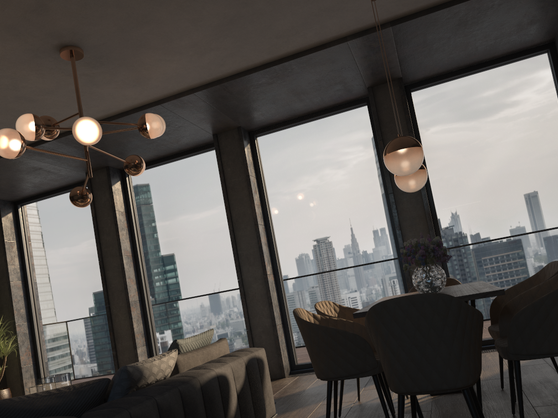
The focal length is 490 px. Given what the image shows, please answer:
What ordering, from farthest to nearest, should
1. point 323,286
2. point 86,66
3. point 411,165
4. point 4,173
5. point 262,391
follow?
point 4,173 → point 323,286 → point 86,66 → point 262,391 → point 411,165

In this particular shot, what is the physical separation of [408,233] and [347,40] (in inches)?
81.0

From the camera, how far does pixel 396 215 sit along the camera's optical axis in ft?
17.2

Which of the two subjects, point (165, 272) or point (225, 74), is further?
point (165, 272)

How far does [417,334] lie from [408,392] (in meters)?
0.28

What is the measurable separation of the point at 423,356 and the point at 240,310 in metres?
4.12

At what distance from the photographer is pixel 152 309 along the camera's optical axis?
6416 millimetres

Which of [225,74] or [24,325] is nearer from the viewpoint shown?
[225,74]

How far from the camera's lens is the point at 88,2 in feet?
11.0

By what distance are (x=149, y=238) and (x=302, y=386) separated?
299cm

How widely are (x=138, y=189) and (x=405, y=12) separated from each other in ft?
13.4

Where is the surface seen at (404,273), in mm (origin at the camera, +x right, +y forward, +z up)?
(1339, 5151, -691)

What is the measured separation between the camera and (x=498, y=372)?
12.8 ft

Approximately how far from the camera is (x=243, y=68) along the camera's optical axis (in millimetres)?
4666

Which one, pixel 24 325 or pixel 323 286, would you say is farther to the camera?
pixel 24 325

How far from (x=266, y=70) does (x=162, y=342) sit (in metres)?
3.73

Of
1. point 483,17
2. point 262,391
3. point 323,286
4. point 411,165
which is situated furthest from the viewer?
point 323,286

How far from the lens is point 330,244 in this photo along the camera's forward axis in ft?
18.9

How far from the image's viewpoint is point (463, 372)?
2.08m

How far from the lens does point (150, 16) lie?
11.9 feet

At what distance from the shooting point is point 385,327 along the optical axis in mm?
2168

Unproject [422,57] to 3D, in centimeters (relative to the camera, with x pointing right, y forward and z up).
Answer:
(142, 501, 150)

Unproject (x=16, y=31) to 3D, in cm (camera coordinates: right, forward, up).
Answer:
(-182, 352, 123)
